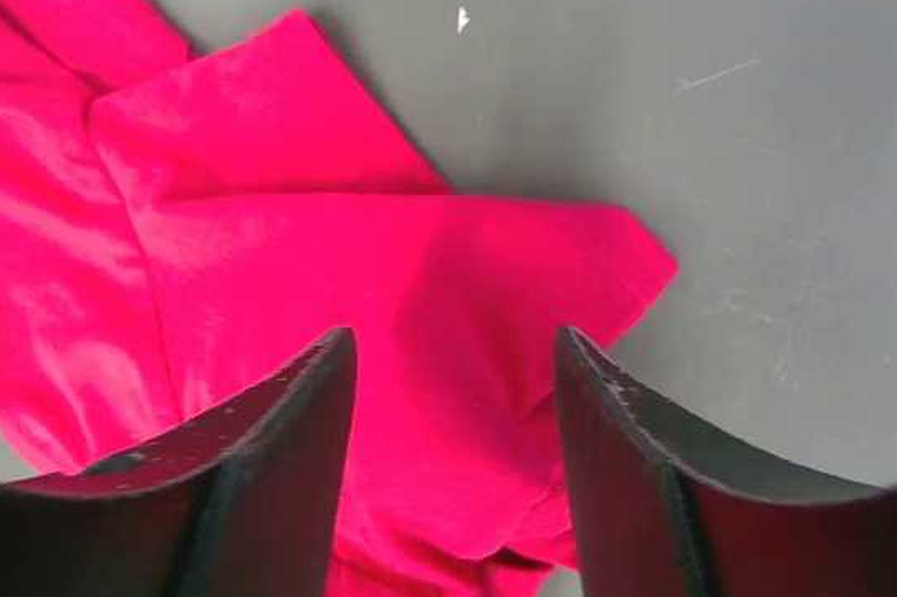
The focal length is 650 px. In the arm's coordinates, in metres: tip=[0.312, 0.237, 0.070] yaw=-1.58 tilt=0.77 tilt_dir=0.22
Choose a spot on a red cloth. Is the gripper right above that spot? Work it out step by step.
Red cloth: pixel (166, 215)
Spot straight below the gripper: (477, 314)
Offset right in the picture: about -0.093 m
Offset up in the picture: about 0.025 m
Picture right, in the arm's axes = (cos(yaw), sin(yaw)) = (cos(-1.58), sin(-1.58)) = (-0.009, -1.000)
Picture up, in the arm's axes = (-sin(yaw), cos(yaw)) = (1.000, -0.009)
Move = offset right * picture right + offset up * picture up = -0.093 * (-0.009, -1.000) + 0.025 * (1.000, -0.009) = (0.026, 0.093) m
Goal = tip + move = (0.312, 0.237) + (0.026, 0.093) = (0.338, 0.330) m
Distance to move = sqrt(0.026^2 + 0.093^2) = 0.097 m
Lined up (within 0.02 m)? 0.097 >= 0.02, so no
